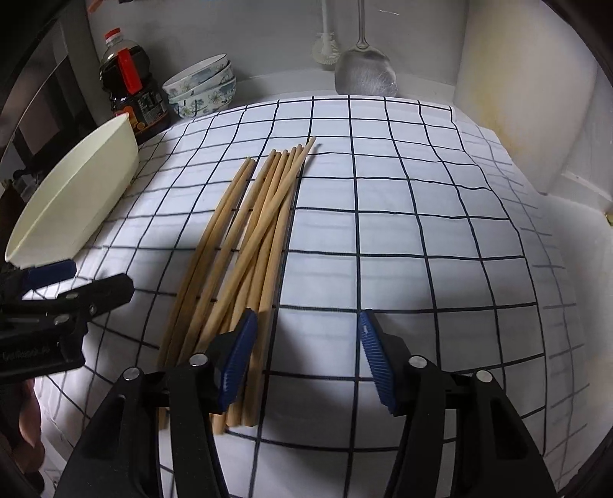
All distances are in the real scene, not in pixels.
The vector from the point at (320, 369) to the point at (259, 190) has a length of 15 cm.
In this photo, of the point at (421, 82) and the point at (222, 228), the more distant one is the point at (421, 82).
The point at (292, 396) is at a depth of 11 cm.
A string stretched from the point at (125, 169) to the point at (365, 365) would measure 32 cm.
